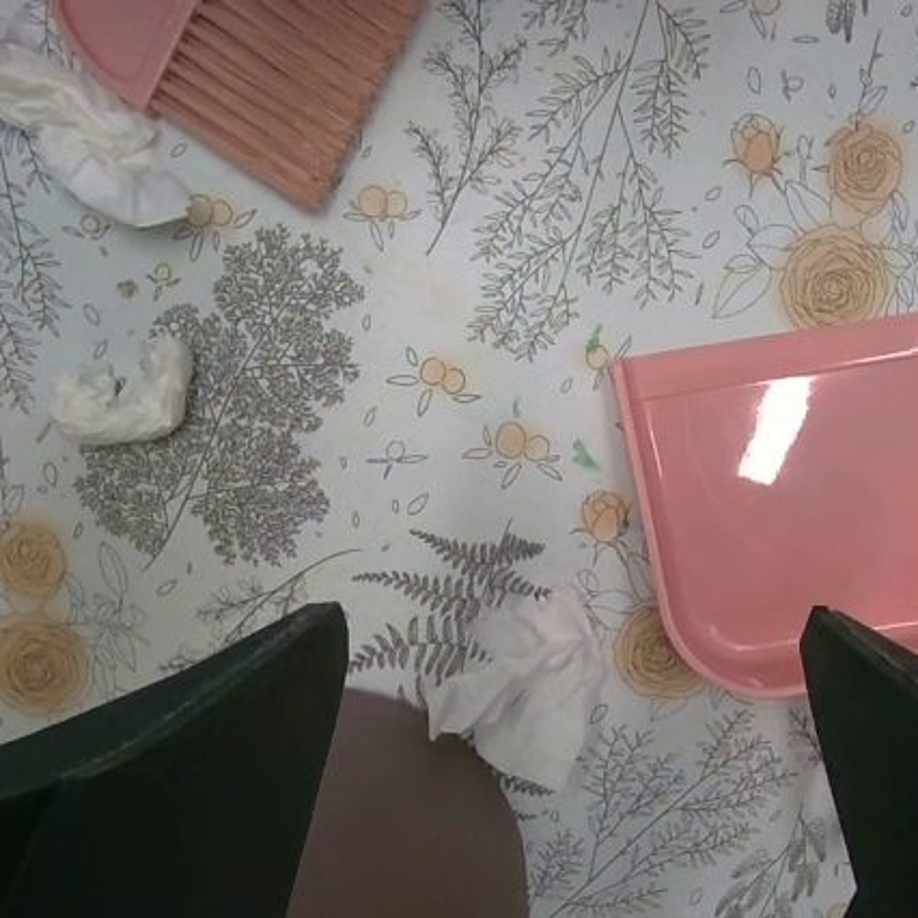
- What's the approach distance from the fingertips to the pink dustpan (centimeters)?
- 13.4 centimeters
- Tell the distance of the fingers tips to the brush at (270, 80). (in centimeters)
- 23.1 centimeters
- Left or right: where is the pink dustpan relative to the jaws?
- right
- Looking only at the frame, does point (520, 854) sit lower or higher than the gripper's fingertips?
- lower
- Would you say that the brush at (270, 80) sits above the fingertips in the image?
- yes
